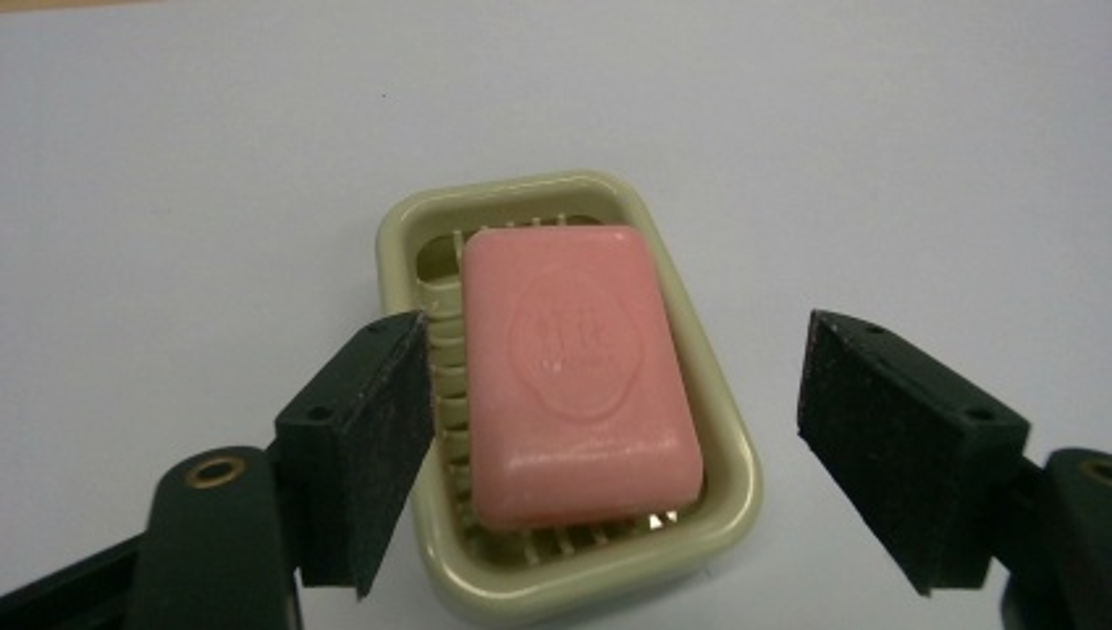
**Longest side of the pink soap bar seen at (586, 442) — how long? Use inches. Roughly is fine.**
3 inches

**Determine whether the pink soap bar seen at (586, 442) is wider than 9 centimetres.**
no

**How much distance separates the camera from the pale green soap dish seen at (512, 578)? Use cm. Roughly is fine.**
12 centimetres

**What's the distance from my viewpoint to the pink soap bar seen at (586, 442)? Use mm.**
128 millimetres

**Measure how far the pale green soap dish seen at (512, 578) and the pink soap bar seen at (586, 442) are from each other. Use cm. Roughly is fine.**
3 centimetres

